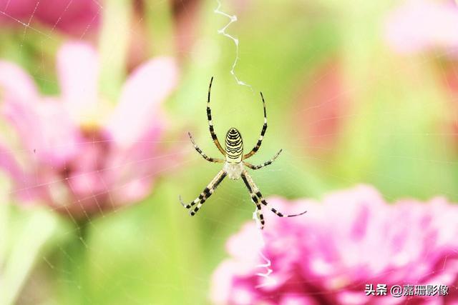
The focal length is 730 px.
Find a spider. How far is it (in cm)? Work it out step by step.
Pixel: (235, 166)
Edges: (212, 77), (260, 227)
Apparent size = √((260 - 212)² + (227 - 77)²) = 157 px
Real size ≈ 5.3 cm
Distance = focal length · real size / apparent size = 730 · 5.3 / 157 = 24.6 cm
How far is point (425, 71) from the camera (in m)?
0.247
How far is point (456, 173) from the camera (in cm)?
23.9
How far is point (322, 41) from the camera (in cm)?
24.9
